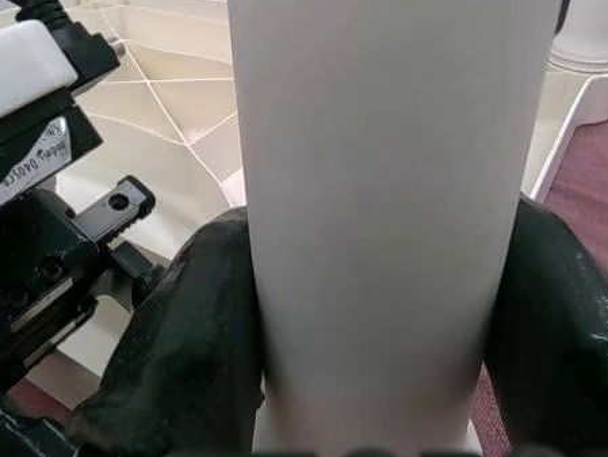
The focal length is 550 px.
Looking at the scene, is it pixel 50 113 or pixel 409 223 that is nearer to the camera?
pixel 409 223

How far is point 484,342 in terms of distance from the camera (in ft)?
0.26

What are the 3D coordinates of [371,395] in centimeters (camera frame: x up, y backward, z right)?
(-2.3, -7.7, 0.9)

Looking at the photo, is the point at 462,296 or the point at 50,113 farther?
the point at 50,113

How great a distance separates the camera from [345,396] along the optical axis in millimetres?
77

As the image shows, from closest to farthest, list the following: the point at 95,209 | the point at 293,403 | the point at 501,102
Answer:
the point at 501,102, the point at 293,403, the point at 95,209

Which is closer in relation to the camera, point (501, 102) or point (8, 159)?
point (501, 102)

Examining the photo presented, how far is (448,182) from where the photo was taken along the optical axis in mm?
59

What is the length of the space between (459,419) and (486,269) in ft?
0.11

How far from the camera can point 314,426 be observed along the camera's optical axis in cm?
8.4

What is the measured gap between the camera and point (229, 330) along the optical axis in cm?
6.5

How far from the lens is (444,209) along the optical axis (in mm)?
61

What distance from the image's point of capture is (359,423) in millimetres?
81

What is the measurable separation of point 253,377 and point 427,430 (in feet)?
0.09

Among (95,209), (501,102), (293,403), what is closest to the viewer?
(501,102)

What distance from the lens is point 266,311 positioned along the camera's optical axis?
76mm

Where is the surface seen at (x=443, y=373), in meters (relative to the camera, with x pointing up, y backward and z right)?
(-0.020, -0.076, 0.019)

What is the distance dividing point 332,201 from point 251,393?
30 millimetres

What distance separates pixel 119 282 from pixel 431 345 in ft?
0.38

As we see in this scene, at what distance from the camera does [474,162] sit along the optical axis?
0.06 m

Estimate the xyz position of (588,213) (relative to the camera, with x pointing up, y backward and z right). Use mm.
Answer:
(8, -292, 154)

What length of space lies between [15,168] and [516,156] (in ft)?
0.30
